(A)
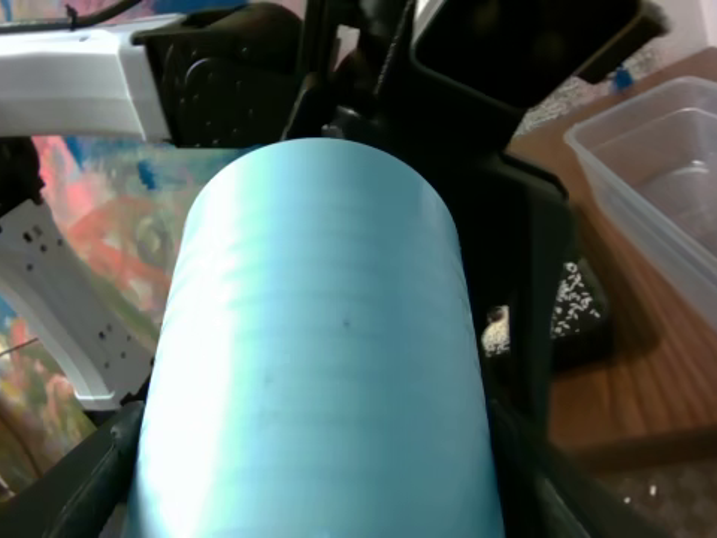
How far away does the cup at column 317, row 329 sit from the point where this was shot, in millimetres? 76mm
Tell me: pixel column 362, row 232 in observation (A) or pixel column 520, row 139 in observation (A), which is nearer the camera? pixel column 362, row 232 in observation (A)
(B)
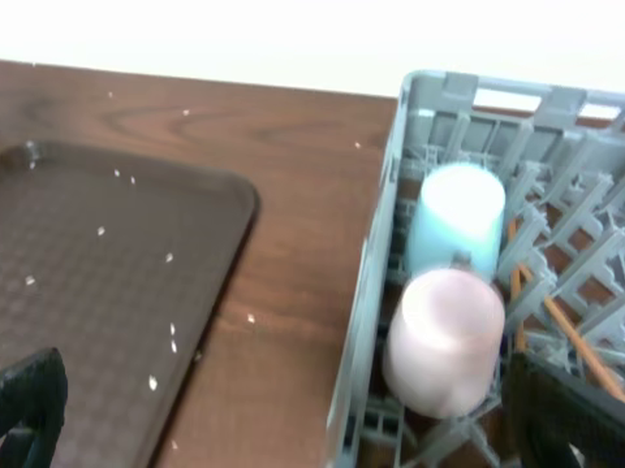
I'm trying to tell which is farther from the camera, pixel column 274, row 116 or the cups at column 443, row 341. pixel column 274, row 116
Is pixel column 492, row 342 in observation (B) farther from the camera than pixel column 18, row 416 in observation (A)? no
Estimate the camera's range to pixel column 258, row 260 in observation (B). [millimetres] 388mm
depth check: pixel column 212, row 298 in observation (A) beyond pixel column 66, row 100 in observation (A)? no
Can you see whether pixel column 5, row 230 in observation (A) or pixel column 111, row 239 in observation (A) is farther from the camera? pixel column 111, row 239 in observation (A)
